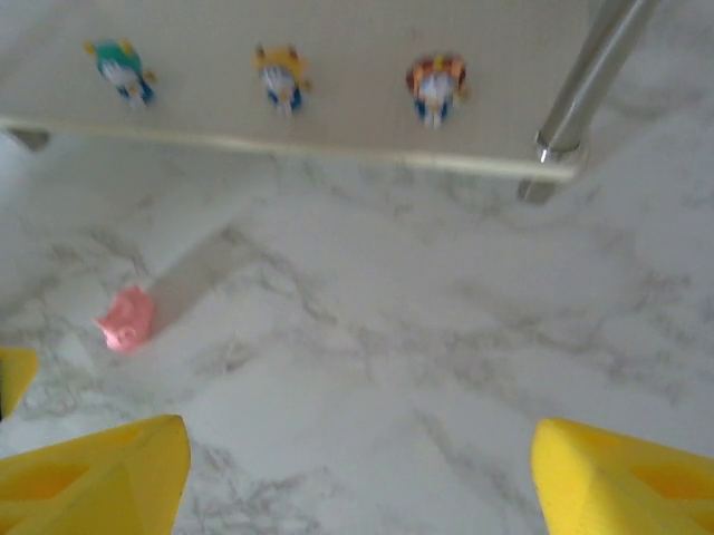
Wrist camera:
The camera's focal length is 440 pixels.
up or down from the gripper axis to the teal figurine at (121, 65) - Up
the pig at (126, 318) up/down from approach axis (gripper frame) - Down 9.3 cm
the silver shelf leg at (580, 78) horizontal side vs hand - Right
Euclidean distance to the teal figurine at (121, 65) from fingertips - 32.5 cm
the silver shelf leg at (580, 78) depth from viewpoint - 23.6 cm
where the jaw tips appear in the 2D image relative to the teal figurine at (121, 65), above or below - Below
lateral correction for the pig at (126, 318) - Left
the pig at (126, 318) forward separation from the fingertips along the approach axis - 20.6 cm
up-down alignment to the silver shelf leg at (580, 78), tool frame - Up 6.8 cm
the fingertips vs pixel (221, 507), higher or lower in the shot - Higher
